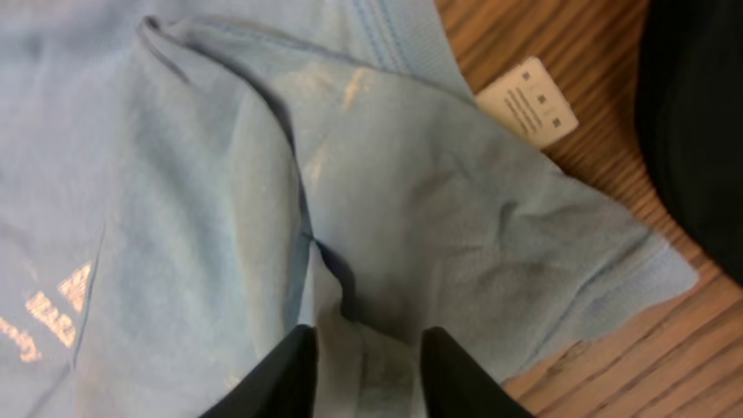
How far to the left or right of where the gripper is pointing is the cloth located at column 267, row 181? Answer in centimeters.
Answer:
left 3.2
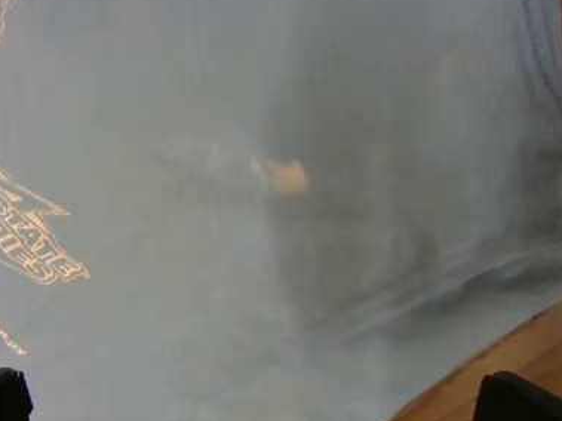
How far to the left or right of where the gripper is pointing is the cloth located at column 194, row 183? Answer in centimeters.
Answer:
left 2.3
